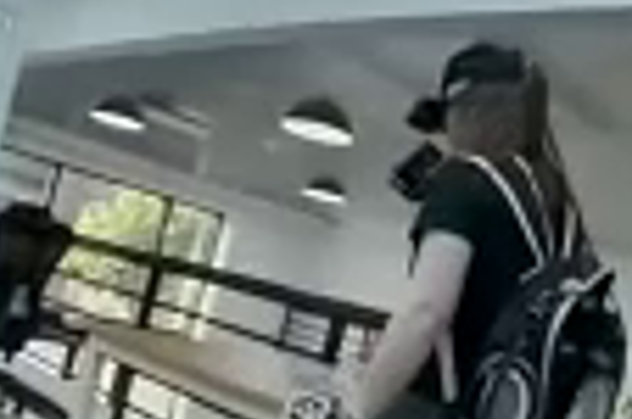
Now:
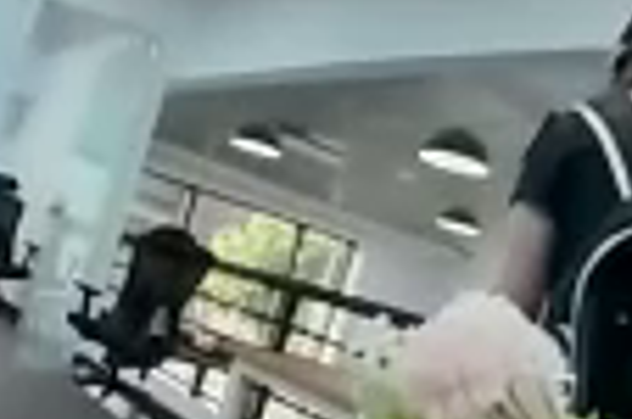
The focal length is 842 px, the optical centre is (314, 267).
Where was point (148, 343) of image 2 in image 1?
[9, 324]
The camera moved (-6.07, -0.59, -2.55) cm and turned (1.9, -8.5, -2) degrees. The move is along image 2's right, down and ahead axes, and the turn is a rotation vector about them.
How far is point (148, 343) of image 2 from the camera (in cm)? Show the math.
Match in image 1: (9, 324)
Lens distortion: too large to triangulate
Depth ≈ 435.3 cm
